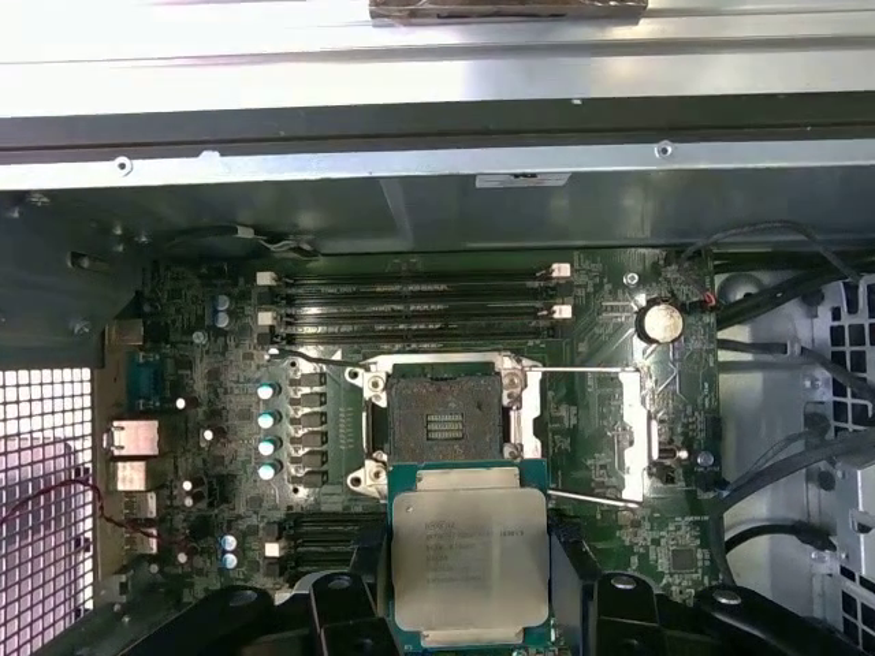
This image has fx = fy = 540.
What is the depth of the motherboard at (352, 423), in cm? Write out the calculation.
Real size ≈ 29.9 cm
Opposite edges: (115, 422), (719, 426)
Size in pixels = sqrt((719 - 115)^2 + (426 - 422)^2) = 604 px
Depth = focal length * real size / size in pixels = 540 * 29.9 / 604 = 26.7 cm
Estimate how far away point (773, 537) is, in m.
0.29
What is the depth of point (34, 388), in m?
0.22
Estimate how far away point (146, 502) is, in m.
0.27
